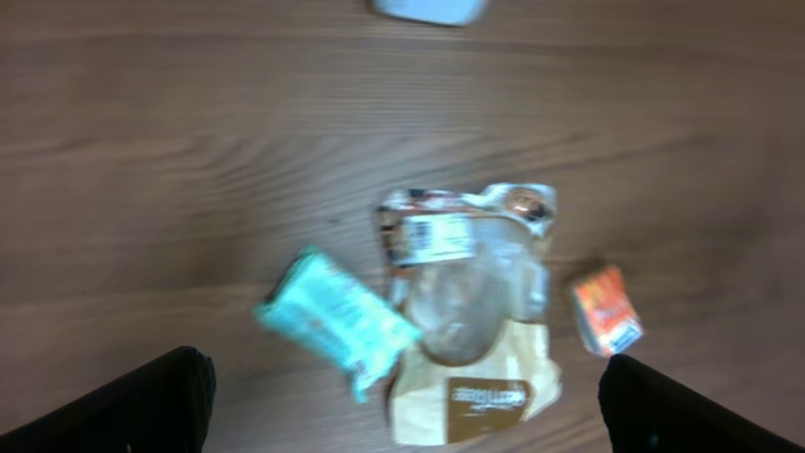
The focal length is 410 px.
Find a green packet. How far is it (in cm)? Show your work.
Pixel: (325, 312)
Endpoints: (283, 281), (391, 367)
Size in pixels = √((391 - 283)² + (367 - 281)²) = 138 px
Physical size ≈ 12.0 cm
Distance from the camera = focal length × physical size / size in pixels = 410 × 12.0 / 138 = 35.7 cm
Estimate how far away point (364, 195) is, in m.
0.364
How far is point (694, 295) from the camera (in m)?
0.444
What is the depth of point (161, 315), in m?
0.322
